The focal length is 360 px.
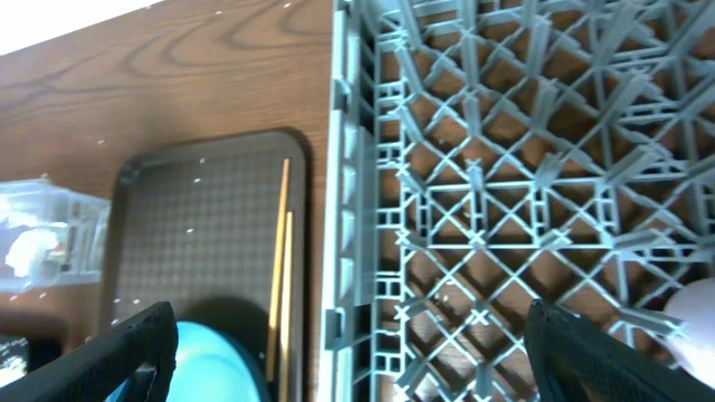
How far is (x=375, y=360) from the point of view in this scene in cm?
33.1

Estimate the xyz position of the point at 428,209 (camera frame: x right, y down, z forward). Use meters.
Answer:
(0.069, 0.010, 0.339)

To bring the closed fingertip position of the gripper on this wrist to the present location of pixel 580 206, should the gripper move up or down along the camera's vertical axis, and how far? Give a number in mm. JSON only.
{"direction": "up", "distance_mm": 29}

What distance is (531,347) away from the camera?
0.093 metres

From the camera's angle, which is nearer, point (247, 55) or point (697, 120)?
point (697, 120)

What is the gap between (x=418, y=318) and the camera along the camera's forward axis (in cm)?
33.5

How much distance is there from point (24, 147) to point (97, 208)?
28.8 centimetres

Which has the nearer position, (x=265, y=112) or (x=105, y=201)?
(x=265, y=112)

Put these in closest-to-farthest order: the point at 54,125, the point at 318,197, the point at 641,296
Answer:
1. the point at 641,296
2. the point at 318,197
3. the point at 54,125

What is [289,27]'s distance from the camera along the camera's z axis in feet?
1.513

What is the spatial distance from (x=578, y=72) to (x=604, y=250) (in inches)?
6.27

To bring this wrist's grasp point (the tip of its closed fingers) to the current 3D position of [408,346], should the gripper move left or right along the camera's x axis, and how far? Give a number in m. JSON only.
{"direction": "right", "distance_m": 0.049}

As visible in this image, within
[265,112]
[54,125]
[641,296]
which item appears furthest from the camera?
[54,125]

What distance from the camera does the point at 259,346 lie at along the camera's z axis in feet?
1.268

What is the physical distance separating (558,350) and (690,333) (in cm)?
23.1

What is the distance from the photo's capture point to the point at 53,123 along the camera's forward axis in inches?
23.83

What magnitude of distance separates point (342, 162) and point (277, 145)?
0.521ft

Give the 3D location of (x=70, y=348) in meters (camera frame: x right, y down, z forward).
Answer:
(-0.384, 0.203, 0.486)

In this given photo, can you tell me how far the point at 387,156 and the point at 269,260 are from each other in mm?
172

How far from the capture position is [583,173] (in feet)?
1.000

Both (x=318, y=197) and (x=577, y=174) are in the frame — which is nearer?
(x=577, y=174)

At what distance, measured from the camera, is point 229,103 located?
47.4cm

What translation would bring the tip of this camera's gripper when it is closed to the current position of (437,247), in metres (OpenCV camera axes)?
(0.076, 0.009, 0.237)

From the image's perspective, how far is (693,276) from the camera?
265mm

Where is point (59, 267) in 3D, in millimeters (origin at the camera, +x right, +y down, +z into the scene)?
(-349, 81, 425)

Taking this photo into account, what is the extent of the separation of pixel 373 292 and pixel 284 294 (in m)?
0.102

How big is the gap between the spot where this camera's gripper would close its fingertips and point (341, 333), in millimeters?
200
